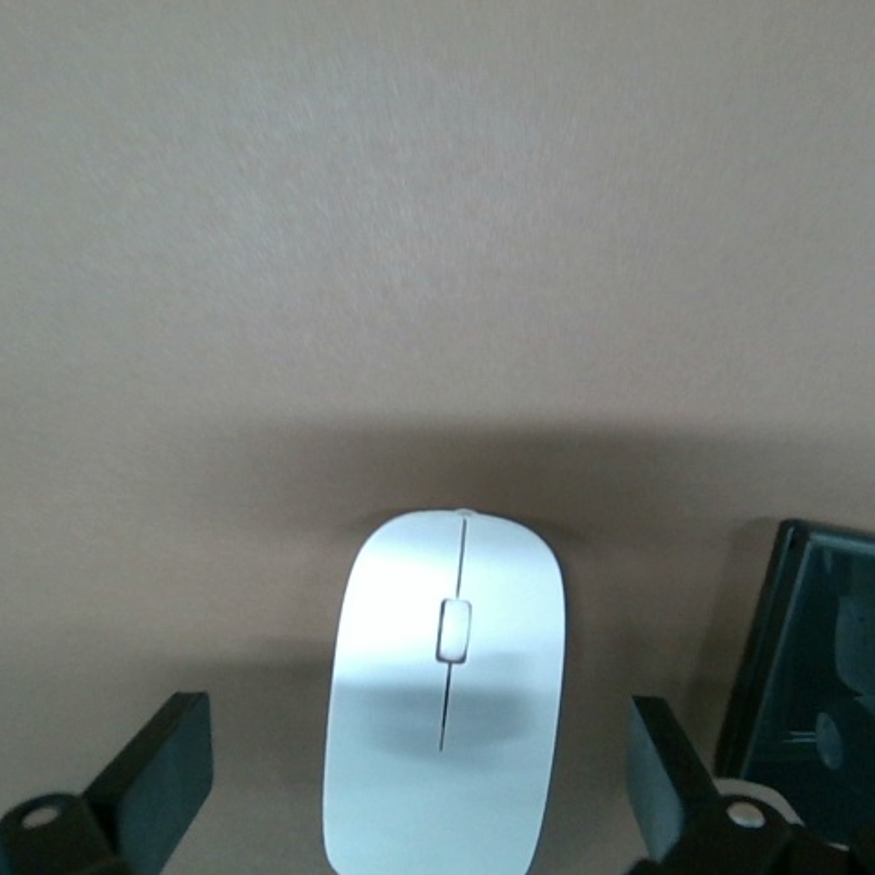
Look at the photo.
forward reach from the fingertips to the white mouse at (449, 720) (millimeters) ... 13
